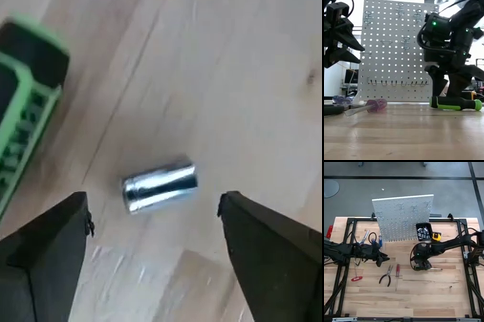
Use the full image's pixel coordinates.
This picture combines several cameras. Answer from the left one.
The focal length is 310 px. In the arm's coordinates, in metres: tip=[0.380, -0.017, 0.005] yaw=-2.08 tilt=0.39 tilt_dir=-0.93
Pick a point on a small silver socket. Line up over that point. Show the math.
Small silver socket: at (158, 188)
Spot straight below the gripper: (149, 198)
Offset right in the image ~ 0.003 m
Offset up in the image ~ 0.003 m
Image right, in the arm's axes = (cos(yaw), sin(yaw)) = (cos(-2.08), sin(-2.08)) = (-0.487, -0.873)
Image up, in the arm's axes = (-sin(yaw), cos(yaw)) = (0.873, -0.487)
Move = offset right * image right + offset up * image up = 0.003 * (-0.487, -0.873) + 0.003 * (0.873, -0.487) = (0.001, -0.004) m
Goal = tip + move = (0.380, -0.017) + (0.001, -0.004) = (0.381, -0.021) m
Distance to move = sqrt(0.001**2 + (-0.004)**2) = 0.004 m
Lined up to begin with (within 0.02 m)? 0.004 < 0.02, so yes
